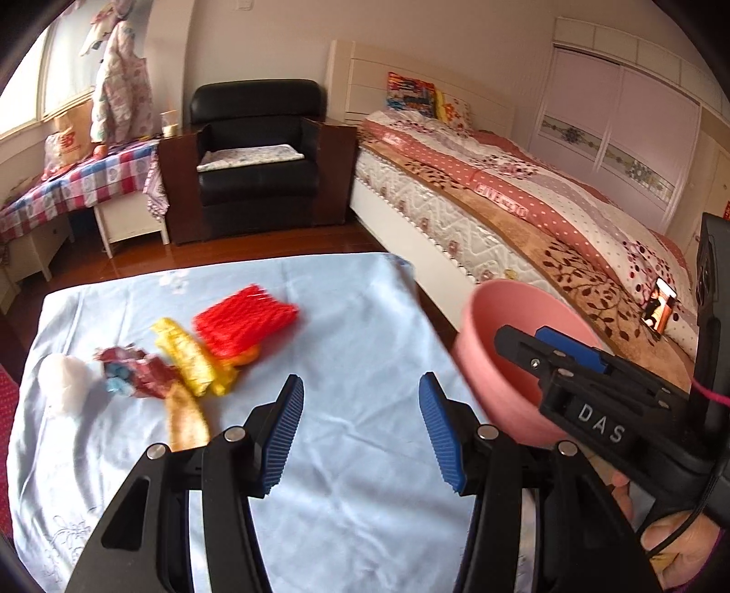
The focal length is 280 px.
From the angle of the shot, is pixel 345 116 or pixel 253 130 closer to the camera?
pixel 253 130

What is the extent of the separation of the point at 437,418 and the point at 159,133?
1779 mm

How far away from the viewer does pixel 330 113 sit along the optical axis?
1481 mm

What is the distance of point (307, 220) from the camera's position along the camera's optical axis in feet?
4.430

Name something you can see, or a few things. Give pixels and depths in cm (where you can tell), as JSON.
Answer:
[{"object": "yellow wrapper", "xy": [185, 361], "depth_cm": 20.0}, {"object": "white wad", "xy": [61, 381]}, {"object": "red foam net", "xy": [244, 326]}, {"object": "blue-clothed table", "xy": [355, 502], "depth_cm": 16.7}, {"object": "bedspread", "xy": [503, 203], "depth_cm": 65.3}, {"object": "tan peel-like strip", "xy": [185, 418], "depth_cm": 17.9}]

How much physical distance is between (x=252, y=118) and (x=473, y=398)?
1718 mm

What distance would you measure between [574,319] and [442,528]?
331mm

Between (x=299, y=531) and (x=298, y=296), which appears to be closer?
(x=299, y=531)

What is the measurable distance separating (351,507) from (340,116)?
195.3cm

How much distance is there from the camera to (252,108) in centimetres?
122.3

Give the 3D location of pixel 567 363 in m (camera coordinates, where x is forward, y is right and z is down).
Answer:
(0.101, 0.092, 0.024)

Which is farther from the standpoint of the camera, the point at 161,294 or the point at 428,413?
the point at 161,294

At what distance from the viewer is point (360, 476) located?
0.600 feet

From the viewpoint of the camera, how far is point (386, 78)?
1393 millimetres

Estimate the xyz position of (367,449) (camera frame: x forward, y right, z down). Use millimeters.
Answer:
(201, 3, 109)

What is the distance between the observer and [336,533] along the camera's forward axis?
148 mm

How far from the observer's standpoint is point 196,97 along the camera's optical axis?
104.8 centimetres

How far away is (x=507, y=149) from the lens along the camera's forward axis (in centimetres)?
154.3
